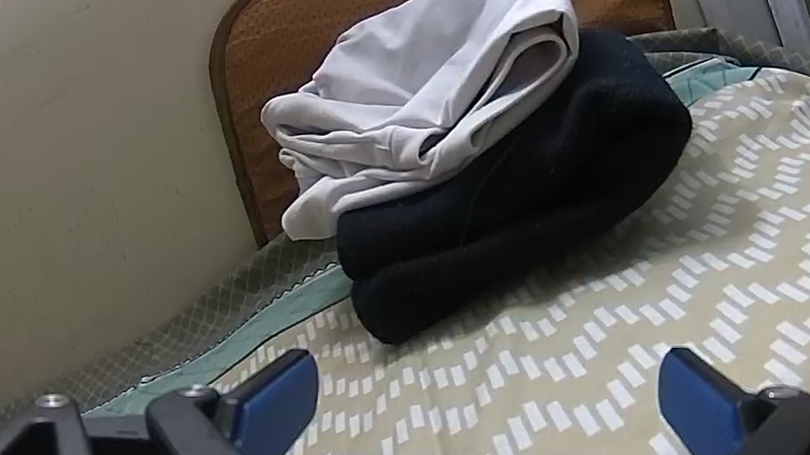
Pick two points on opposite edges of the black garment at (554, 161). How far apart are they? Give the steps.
Physical size: about 17.2 cm
Edge pixels: (356, 312), (663, 79)
Apparent size = sqrt((663 - 356)^2 + (312 - 79)^2) = 385 px
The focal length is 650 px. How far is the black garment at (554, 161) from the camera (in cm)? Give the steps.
Distance from the camera = focal length * physical size / apparent size = 650 * 17.2 / 385 = 29.0 cm
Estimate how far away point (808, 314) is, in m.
0.186
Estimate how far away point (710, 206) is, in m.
0.287
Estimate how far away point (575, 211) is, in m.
0.277
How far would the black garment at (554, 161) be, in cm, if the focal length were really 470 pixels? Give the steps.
Distance from the camera = focal length * physical size / apparent size = 470 * 17.2 / 385 = 21.0 cm
